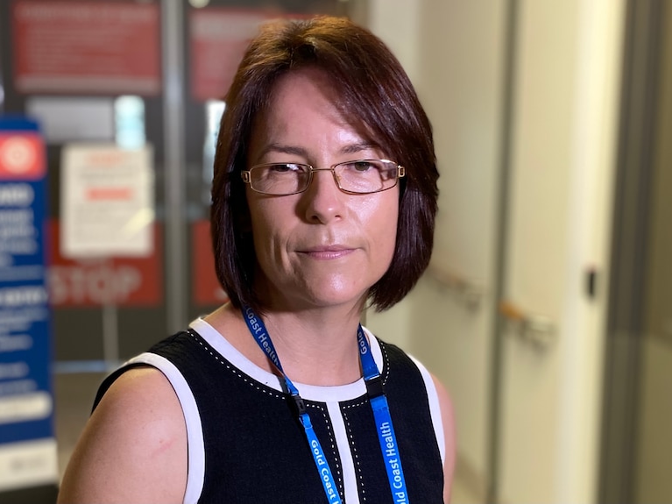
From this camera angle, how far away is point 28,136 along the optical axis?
290cm

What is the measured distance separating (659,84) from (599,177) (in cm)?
36

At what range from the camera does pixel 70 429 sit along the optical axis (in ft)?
11.9

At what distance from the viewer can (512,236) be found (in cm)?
320

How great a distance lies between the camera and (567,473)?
9.45 feet

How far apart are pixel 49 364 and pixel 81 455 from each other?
2277 mm

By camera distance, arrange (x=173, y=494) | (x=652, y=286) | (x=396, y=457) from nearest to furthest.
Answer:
(x=173, y=494) → (x=396, y=457) → (x=652, y=286)

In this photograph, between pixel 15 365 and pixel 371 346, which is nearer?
pixel 371 346

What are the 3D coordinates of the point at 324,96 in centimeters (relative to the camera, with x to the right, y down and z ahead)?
(-1, -20, 100)

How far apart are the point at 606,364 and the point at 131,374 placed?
2.20 m

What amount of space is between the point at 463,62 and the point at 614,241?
0.96 m

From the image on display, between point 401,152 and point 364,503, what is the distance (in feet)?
1.58

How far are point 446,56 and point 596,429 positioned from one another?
59.4 inches

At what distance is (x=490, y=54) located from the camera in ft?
10.3

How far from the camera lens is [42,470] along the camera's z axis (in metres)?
3.06

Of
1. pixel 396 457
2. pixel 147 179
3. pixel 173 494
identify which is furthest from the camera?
pixel 147 179

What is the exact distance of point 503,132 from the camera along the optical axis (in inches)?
126

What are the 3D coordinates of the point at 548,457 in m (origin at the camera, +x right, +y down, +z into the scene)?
(0.81, 0.78, 2.93)

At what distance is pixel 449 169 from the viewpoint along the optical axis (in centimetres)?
321

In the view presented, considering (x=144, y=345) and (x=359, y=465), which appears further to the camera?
(x=144, y=345)

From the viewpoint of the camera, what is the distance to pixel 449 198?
3263mm

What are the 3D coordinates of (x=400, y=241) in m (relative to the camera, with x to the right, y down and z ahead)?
(0.10, -0.02, 1.19)

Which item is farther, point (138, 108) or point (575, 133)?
point (138, 108)
